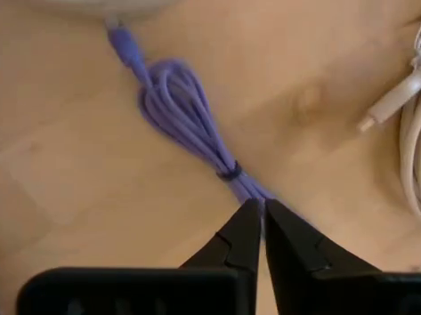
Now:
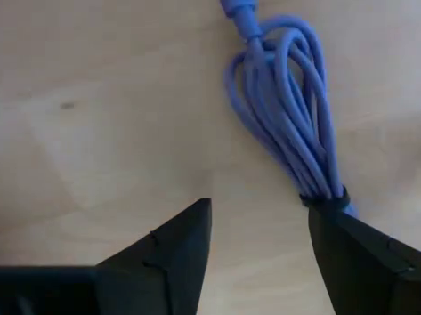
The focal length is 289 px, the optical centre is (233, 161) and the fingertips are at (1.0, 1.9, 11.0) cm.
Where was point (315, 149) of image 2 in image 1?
[206, 140]
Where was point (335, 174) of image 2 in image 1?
[224, 154]
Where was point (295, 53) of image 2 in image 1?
[175, 81]
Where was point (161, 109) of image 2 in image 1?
[103, 134]
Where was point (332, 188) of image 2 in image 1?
[226, 164]
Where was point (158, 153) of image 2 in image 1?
[108, 166]
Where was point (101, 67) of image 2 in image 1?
[54, 114]
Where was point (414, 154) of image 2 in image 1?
[283, 124]
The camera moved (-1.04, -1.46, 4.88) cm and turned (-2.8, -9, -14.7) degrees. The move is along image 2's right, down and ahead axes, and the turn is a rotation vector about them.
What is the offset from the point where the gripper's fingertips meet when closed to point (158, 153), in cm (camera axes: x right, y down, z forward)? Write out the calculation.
In image 1: (108, 166)
Lens distortion: small
With the camera's turn undone = (108, 166) rotated by (2.8, 9, 14.7) degrees = (163, 127)
Disparity in y = 127 - 153 = -26 px
Pixels from centre = 127 - 161 = -34 px
Depth = (focal length · move down - pixels from centre · move ahead) / disparity = (289 · (-1.46) - (-34) · 4.88) / (-26) = (-421.94 - (-165.92)) / (-26) = -256.02 / (-26) = 9.8 cm
Right of the camera = (x - centre x) · depth / focal length = (158 - 233) · 9.8 / 289 = -2.5 cm
Down from the camera = (y - centre y) · depth / focal length = (153 - 161) · 9.8 / 289 = -0.3 cm
From the fingertips = (right, down, depth) - fingertips = (-2.5, -0.3, 9.8) - (1.0, 1.9, 11.0) = (-3.5, -2.2, -1.2) cm
Between the fingers? no
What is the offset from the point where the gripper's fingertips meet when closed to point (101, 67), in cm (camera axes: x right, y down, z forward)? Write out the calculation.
In image 1: (54, 114)
Lens distortion: small
With the camera's turn undone = (54, 114) rotated by (2.8, 9, 14.7) degrees = (127, 68)
Disparity in x = 127 - 101 = 26 px
Pixels from centre = 127 - 233 = -106 px
Depth = (focal length · move right - pixels from centre · move ahead) / disparity = (289 · (-1.04) - (-106) · 4.88) / 26 = (-300.56 - (-517.28)) / 26 = 216.72 / 26 = 8.3 cm
Right of the camera = (x - centre x) · depth / focal length = (101 - 233) · 8.3 / 289 = -3.8 cm
Down from the camera = (y - centre y) · depth / focal length = (67 - 161) · 8.3 / 289 = -2.7 cm
From the fingertips = (right, down, depth) - fingertips = (-3.8, -2.7, 8.3) - (1.0, 1.9, 11.0) = (-4.8, -4.6, -2.7) cm
Between the fingers? no
